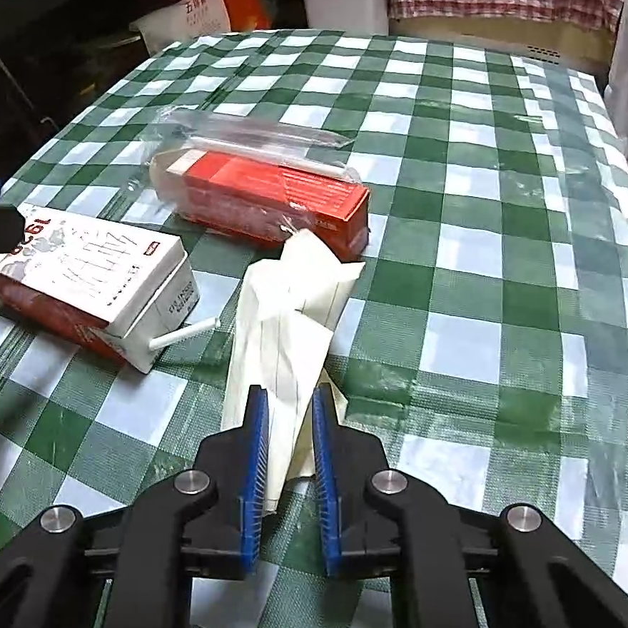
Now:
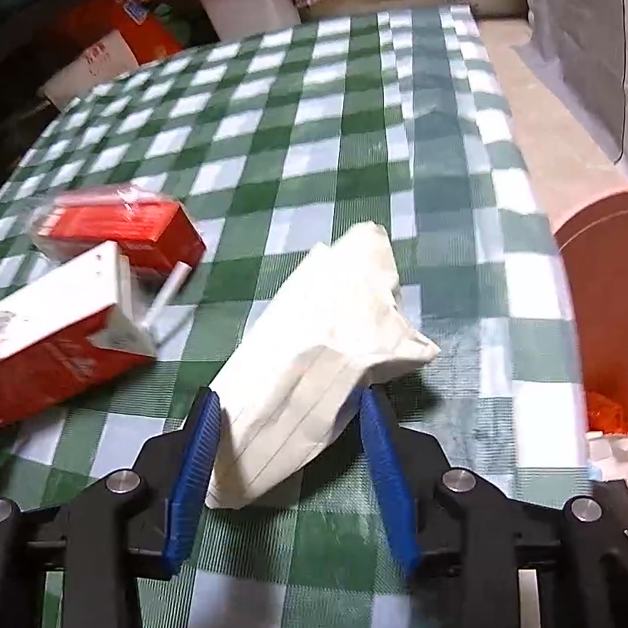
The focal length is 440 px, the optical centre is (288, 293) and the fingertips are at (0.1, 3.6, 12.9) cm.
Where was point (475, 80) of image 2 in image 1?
[610, 154]
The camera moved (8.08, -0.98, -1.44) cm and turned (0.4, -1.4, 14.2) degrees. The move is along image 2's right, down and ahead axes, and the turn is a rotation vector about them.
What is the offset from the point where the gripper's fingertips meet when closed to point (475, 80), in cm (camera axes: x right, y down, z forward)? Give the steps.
Match in image 1: (610, 154)
Lens distortion: too large to triangulate
Depth ~ 25.4 cm
Right of the camera ~ 12.7 cm
Down from the camera ~ -14.4 cm
Offset = (right, down, depth) - fingertips = (12.7, -14.4, 25.4) - (0.1, 3.6, 12.9) = (12.6, -18.0, 12.5) cm
Would the fingertips close on that exact spot? no
